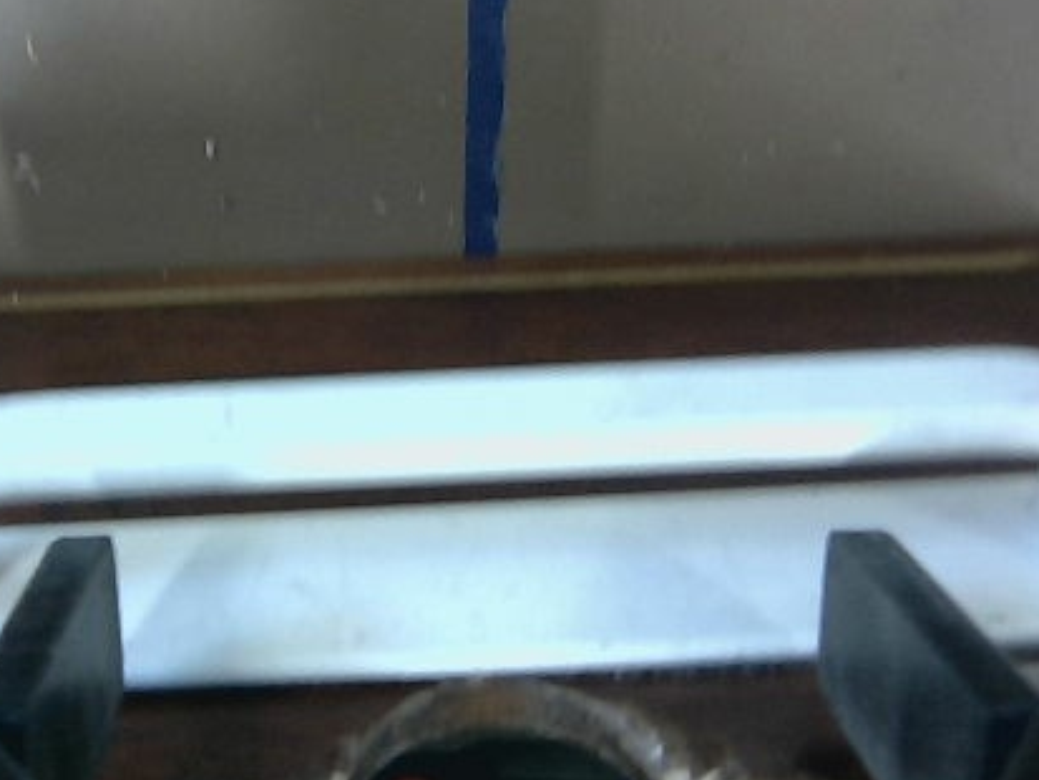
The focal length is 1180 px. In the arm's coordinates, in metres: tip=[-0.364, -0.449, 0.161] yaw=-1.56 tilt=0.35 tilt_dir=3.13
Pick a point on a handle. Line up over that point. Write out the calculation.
Handle: pixel (189, 431)
Where the gripper would land: (445, 66)
Offset right in the image ≈ -0.044 m
Offset up in the image ≈ -0.008 m
Image right, in the arm's axes = (cos(yaw), sin(yaw)) = (cos(-1.56), sin(-1.56)) = (0.011, -1.000)
Image up, in the arm's axes = (-sin(yaw), cos(yaw)) = (1.000, 0.011)
Move = offset right × image right + offset up × image up = -0.044 × (0.011, -1.000) + (-0.008) × (1.000, 0.011) = (-0.008, 0.044) m
Target = tip + move = (-0.364, -0.449) + (-0.008, 0.044) = (-0.372, -0.405) m
Distance to move = √((-0.008)² + 0.044²) = 0.045 m
Lined up before the move (within 0.02 m)? 0.045 ≥ 0.02, so no
